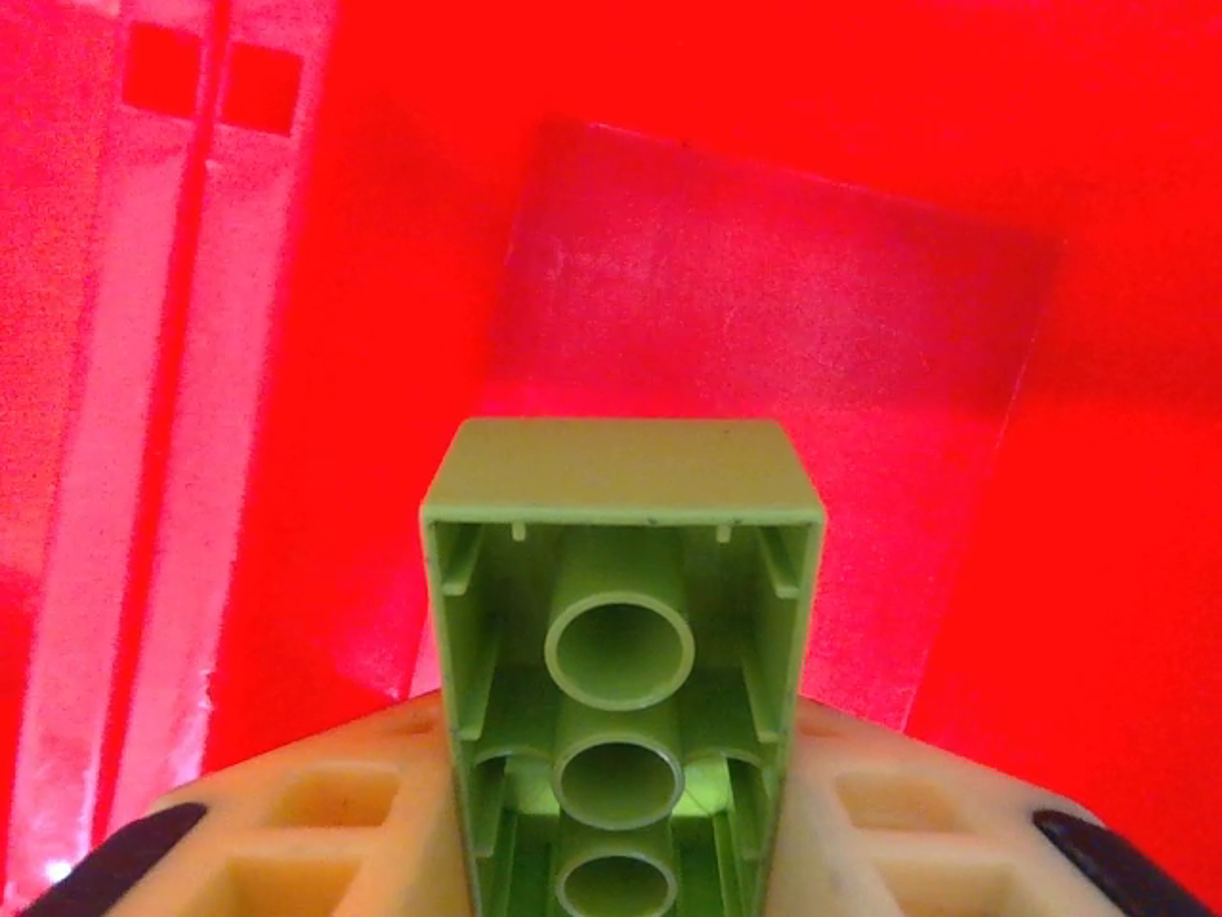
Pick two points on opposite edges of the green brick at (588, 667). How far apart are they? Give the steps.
True size ≈ 3.2 cm
Opposite edges: (443, 667), (800, 667)
Size in the image = 800 − 443 = 357 px
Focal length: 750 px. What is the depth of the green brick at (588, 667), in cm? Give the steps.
Depth = focal length × true size / size in the image = 750 × 3.2 / 357 = 6.7 cm
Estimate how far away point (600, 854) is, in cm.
8.1
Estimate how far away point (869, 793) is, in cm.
7.2
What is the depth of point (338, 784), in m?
0.072
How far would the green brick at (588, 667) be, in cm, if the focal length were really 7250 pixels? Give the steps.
Depth = focal length × true size / size in the image = 7250 × 3.2 / 357 = 65.0 cm
